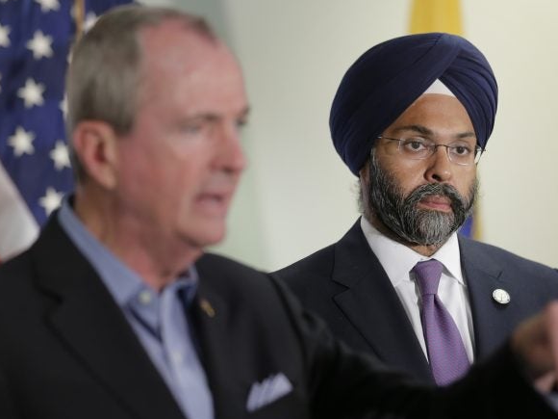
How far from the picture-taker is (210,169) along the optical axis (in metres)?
2.20

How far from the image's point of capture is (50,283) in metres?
2.25

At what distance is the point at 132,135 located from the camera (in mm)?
2197

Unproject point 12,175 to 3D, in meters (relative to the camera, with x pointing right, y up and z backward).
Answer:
(-0.73, 0.09, -5.37)

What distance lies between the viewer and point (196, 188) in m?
2.19

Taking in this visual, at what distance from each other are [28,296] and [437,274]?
1.91 metres

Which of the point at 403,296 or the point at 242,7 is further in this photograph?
the point at 242,7

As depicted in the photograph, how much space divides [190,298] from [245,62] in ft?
16.3

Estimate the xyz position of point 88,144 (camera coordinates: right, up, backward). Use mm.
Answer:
(-218, 74, -2248)

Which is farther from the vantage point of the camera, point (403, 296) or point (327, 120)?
point (327, 120)

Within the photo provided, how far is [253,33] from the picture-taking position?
729 centimetres

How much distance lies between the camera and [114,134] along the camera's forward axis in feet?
7.28

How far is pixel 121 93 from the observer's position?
218cm

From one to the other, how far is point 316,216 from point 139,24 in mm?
5159

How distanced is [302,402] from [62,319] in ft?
1.35

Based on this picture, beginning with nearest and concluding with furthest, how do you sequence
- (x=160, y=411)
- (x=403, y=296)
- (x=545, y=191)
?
(x=160, y=411)
(x=403, y=296)
(x=545, y=191)

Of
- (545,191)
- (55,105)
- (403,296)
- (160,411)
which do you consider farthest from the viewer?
(545,191)

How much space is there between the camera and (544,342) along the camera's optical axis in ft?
7.18

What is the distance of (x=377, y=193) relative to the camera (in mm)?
4243

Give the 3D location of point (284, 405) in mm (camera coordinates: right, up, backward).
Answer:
(7, -242, -2423)

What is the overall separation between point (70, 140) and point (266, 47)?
5031 millimetres

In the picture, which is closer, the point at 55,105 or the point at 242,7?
the point at 55,105

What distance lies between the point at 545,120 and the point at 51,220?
187 inches
